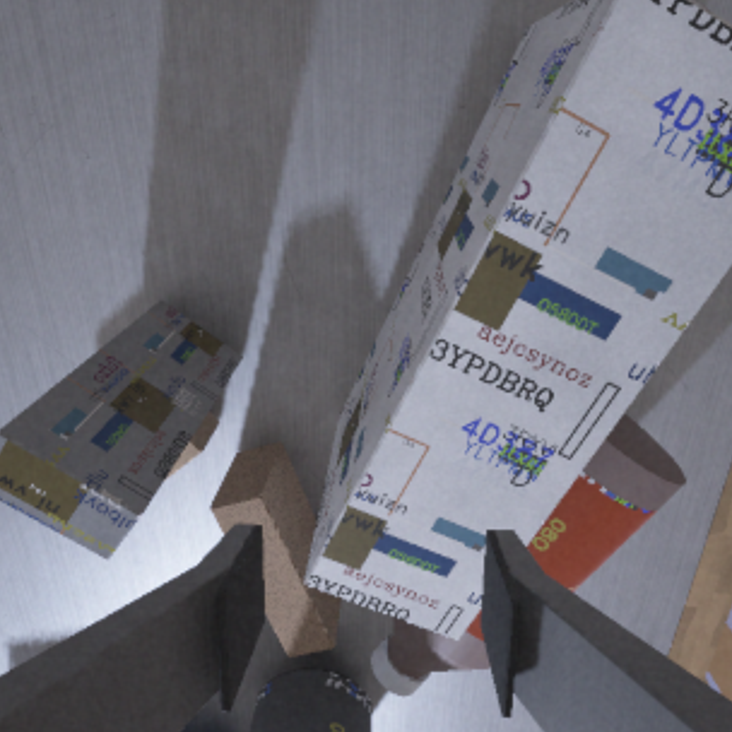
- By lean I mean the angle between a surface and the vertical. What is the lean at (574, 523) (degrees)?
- 80 degrees
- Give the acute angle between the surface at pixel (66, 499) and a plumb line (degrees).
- 90 degrees
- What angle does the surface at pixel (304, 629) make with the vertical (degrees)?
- 90 degrees
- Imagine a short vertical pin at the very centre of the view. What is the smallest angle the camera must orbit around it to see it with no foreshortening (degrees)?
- 68 degrees
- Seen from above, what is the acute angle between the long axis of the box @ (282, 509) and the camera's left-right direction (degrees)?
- 72 degrees
